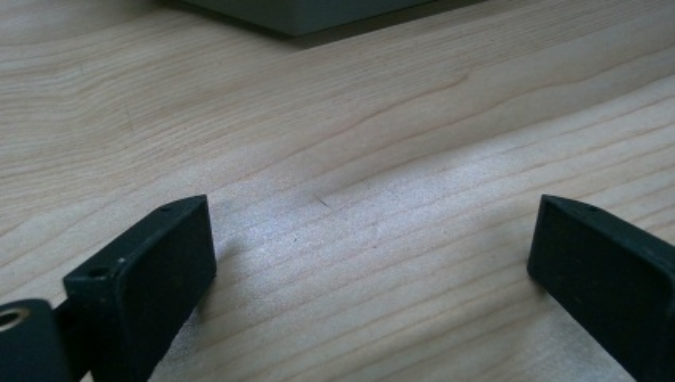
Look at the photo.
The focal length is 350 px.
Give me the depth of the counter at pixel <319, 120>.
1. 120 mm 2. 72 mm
1.
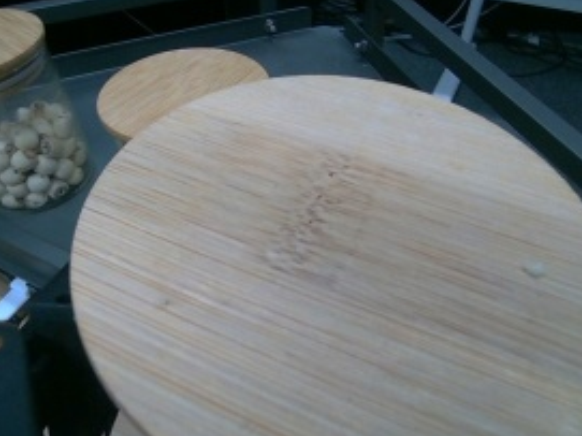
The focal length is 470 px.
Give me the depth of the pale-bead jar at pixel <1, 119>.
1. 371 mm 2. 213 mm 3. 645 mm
2.
